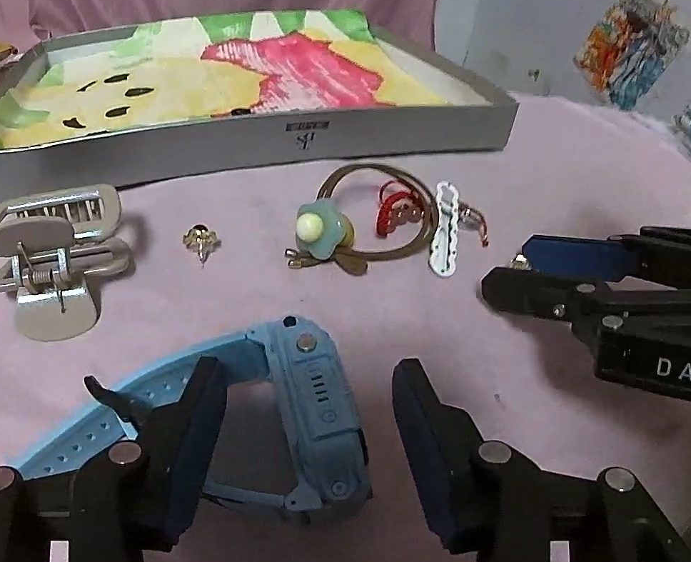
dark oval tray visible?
Nope
Where in the image can you see the blue watch?
(317, 404)
Say the depth of pixel (87, 176). Give it in inches.
7.1
Find a bead. Give the pixel, then the depth in inches.
(396, 216), 8.3 inches
Point to the grey tray.
(245, 147)
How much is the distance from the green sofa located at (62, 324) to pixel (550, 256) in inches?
Not visible
